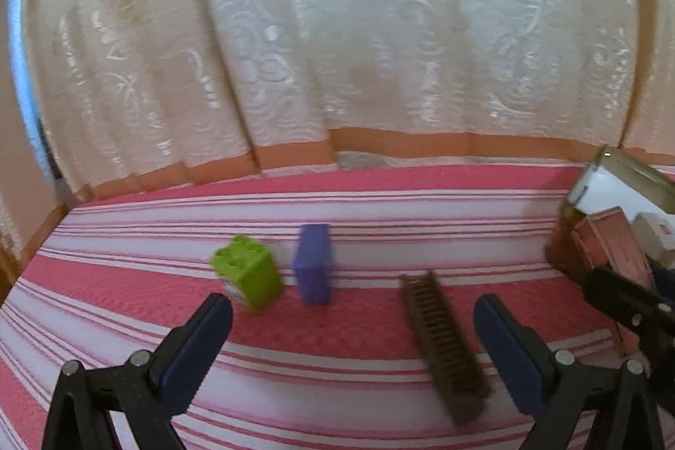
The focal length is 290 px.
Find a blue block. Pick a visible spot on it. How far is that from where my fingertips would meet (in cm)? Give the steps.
Where the fingertips would meet: pixel (351, 289), depth ~ 13.1 cm
Blue block: pixel (313, 262), depth ~ 16.5 cm
Forward = object depth - fingertip depth = 16.5 - 13.1 = 3.4 cm
Right of the fingertips ~ -2.2 cm
Down from the fingertips ~ -0.7 cm
Total distance = sqrt(forward**2 + right**2 + down**2) = sqrt(3.4**2 + (-2.2)**2 + (-0.7)**2) = 4.1 cm
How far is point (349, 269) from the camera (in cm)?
21.0
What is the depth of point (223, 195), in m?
0.31
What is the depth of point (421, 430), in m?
0.11
